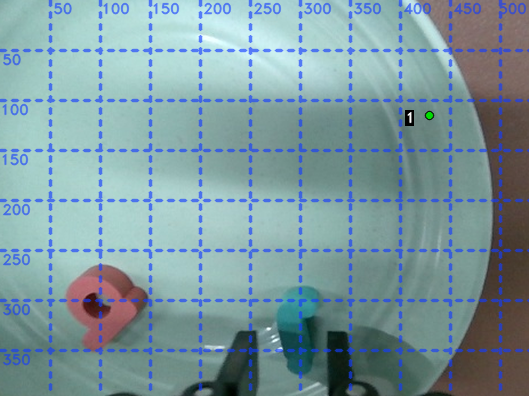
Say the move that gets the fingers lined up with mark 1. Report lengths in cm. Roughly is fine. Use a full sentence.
To point right at mark 1, I need to shift 4cm to the right and 9cm up.
